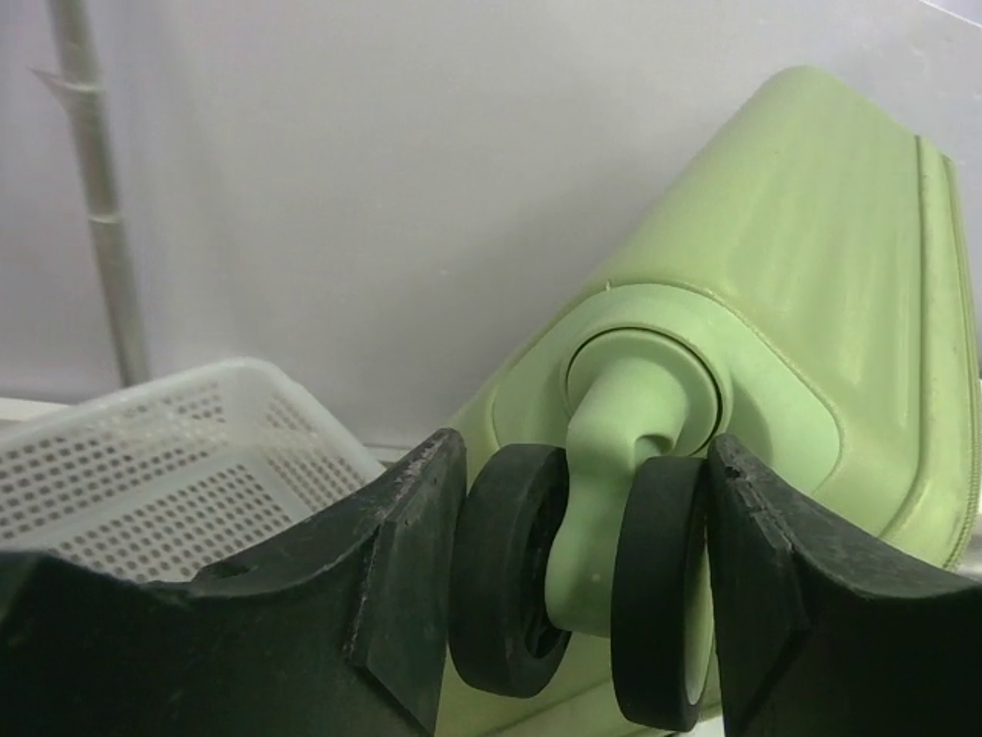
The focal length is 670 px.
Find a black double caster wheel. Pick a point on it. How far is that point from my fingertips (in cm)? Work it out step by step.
Where the fingertips would meet: pixel (578, 452), depth ≈ 14.9 cm
Black double caster wheel: pixel (507, 641), depth ≈ 11.5 cm
Ahead = object depth − fingertip depth = 11.5 − 14.9 = -3.4 cm
Right of the fingertips ≈ -1.2 cm
Down from the fingertips ≈ 2.9 cm
Total distance = √(ahead² + right² + down²) = √((-3.4)² + (-1.2)² + 2.9²) = 4.6 cm
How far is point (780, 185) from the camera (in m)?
0.235
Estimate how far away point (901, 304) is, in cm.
22.5
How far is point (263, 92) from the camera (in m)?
0.505
